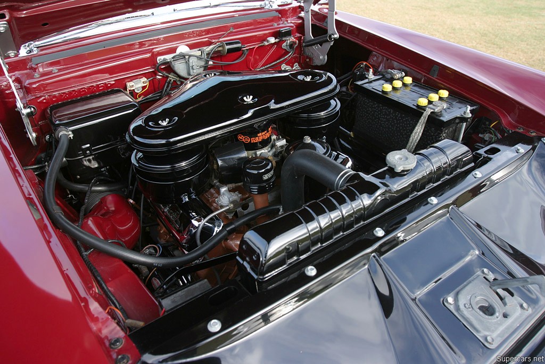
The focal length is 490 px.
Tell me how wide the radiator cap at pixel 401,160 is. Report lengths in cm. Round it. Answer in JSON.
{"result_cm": 6}
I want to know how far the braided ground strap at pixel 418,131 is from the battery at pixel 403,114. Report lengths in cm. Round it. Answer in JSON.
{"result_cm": 7}
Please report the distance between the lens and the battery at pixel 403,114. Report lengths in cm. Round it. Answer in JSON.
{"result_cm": 124}
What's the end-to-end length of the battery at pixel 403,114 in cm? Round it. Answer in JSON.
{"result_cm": 30}
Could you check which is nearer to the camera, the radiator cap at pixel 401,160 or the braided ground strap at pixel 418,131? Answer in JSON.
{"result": "radiator cap"}
